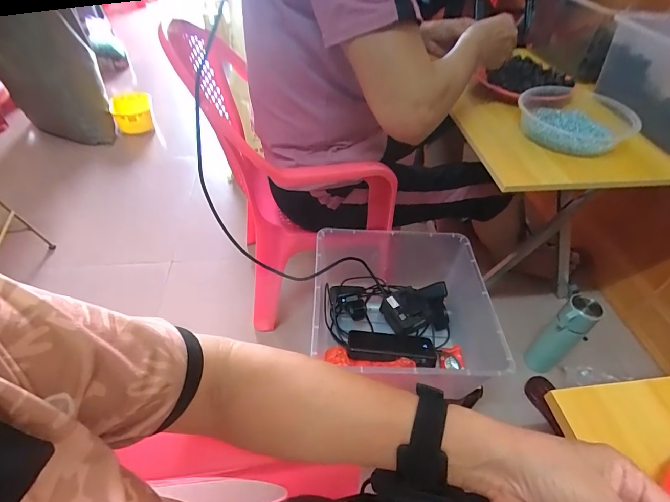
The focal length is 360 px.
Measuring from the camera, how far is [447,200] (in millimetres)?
750

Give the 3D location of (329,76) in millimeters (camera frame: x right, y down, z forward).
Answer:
(-8, -252, 522)

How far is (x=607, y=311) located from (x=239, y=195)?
132.1 cm

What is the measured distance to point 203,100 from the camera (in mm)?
513

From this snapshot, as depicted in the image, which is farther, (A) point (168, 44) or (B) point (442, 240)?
(B) point (442, 240)

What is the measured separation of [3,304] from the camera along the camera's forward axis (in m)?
0.191

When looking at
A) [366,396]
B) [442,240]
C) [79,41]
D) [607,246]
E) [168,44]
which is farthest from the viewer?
[79,41]

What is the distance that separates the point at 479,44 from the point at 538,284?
829 mm

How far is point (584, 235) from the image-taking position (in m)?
1.077

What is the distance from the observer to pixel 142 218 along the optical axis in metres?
1.598

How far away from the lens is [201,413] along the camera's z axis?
0.935 feet

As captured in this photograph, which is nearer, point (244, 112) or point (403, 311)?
point (403, 311)

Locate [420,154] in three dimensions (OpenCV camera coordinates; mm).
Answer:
(251, -284, 1060)

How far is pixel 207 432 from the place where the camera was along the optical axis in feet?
0.973

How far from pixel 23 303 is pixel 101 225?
5.766 ft

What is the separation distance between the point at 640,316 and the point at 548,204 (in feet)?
1.698

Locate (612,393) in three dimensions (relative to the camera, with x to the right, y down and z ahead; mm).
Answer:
(273, 140, 355)

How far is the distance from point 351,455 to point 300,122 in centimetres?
50.5

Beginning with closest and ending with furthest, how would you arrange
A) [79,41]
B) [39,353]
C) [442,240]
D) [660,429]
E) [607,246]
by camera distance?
[39,353]
[660,429]
[442,240]
[607,246]
[79,41]

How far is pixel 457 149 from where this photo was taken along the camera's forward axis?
1.220 m

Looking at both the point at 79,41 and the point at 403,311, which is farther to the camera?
the point at 79,41

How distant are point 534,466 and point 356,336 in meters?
0.481

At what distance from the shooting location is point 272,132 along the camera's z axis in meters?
0.612
